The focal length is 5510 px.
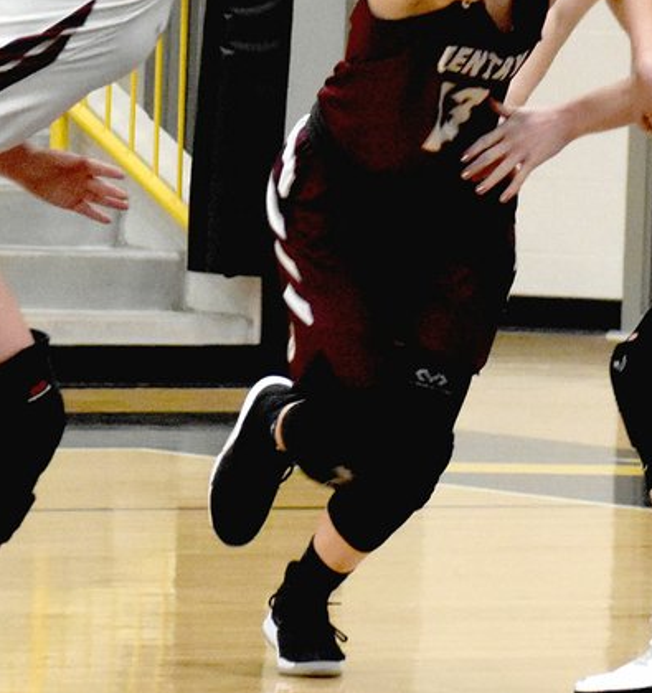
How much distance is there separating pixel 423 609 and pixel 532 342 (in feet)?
39.3

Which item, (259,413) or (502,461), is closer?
(259,413)

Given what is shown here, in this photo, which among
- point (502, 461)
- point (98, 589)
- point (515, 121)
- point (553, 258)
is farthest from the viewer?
point (553, 258)

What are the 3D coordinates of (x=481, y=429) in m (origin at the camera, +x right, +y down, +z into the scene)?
(0.47, 0.25, 16.52)

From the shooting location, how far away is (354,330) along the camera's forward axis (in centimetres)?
901

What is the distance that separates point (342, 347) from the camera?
8.99 metres

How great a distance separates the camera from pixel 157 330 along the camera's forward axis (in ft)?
58.2

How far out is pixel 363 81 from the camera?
891 cm

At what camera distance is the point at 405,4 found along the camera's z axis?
8.68 meters

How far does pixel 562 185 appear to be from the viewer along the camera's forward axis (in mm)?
22737

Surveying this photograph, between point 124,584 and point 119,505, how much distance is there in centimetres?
210

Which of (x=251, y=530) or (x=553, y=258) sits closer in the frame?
(x=251, y=530)

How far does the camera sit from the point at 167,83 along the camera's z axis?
20.5 metres

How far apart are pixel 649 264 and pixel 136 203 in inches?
188

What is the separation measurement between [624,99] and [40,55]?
150cm

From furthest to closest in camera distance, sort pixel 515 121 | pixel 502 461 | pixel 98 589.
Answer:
pixel 502 461 → pixel 98 589 → pixel 515 121

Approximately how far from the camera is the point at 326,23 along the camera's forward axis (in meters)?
23.5

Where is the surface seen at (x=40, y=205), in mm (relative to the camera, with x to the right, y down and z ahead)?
(-946, -468, 18245)

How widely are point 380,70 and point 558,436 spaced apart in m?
7.47

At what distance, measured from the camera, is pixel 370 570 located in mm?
11425

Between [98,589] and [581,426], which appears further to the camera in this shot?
[581,426]

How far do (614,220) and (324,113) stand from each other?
44.7 feet

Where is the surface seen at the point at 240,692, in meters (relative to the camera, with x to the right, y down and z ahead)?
(-0.13, 0.54, 8.66)
